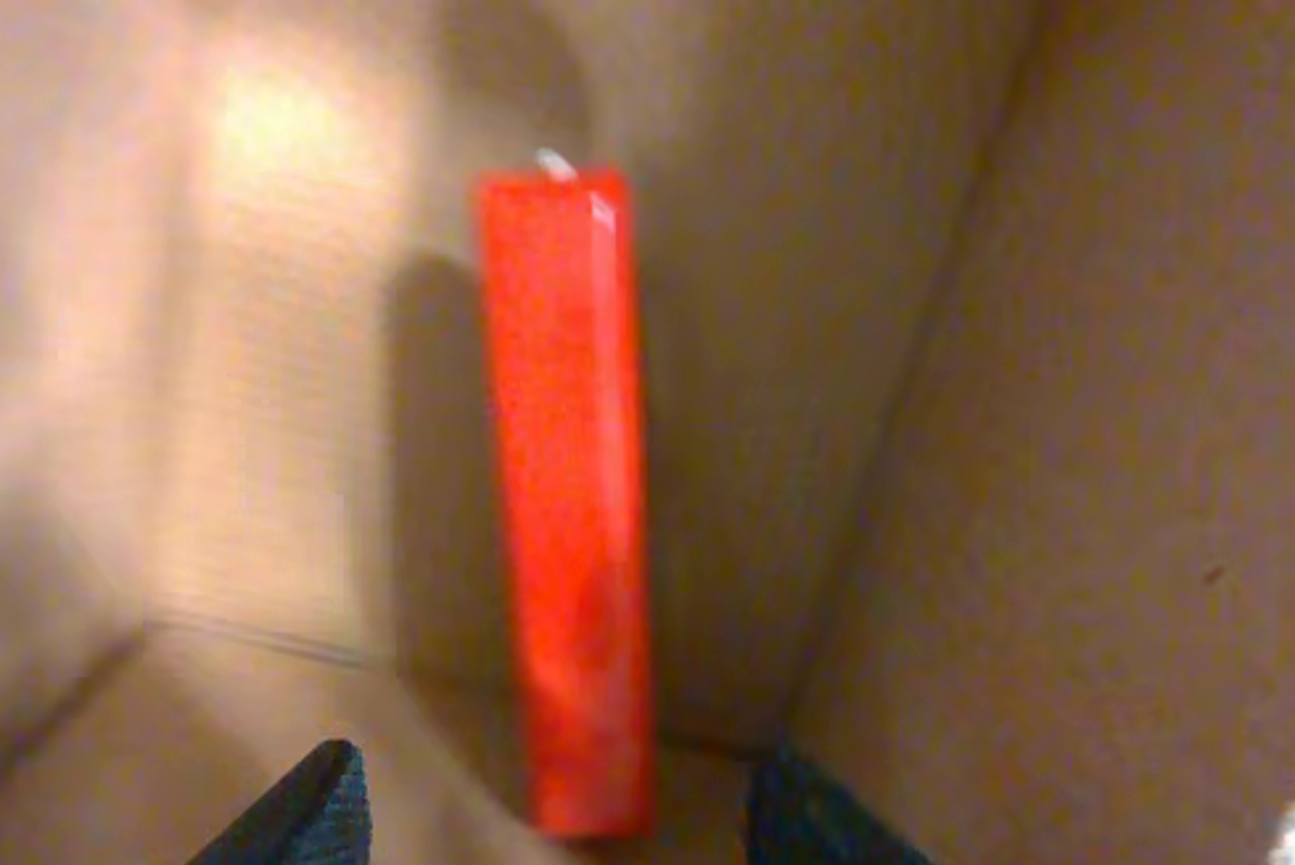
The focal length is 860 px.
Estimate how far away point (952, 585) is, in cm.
12.2
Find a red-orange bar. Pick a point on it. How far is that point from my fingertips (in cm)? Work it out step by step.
Where the fingertips would meet: at (557, 782), depth ≈ 9.5 cm
Red-orange bar: at (556, 220), depth ≈ 11.9 cm
Ahead = object depth - fingertip depth = 11.9 - 9.5 = 2.4 cm
Right of the fingertips ≈ 0.0 cm
Down from the fingertips ≈ -6.9 cm
Distance = √(ahead² + right² + down²) = √(2.4² + 0.0² + (-6.9)²) = 7.3 cm
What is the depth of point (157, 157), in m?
0.13
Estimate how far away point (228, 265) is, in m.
0.15
